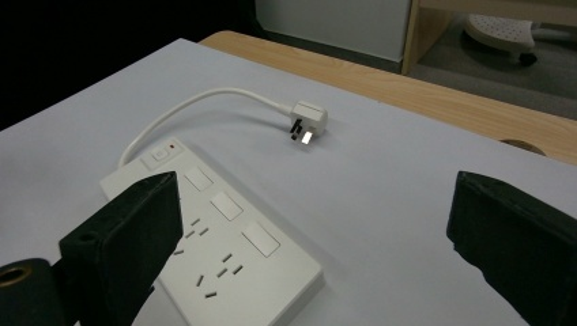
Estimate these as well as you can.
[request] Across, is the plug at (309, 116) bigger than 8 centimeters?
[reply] no
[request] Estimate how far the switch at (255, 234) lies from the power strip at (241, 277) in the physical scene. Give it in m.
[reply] They're about 0.033 meters apart.
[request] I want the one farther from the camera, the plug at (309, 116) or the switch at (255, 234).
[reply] The plug lies farther out.
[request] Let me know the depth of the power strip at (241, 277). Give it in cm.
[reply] I'd say 19.9 centimeters.
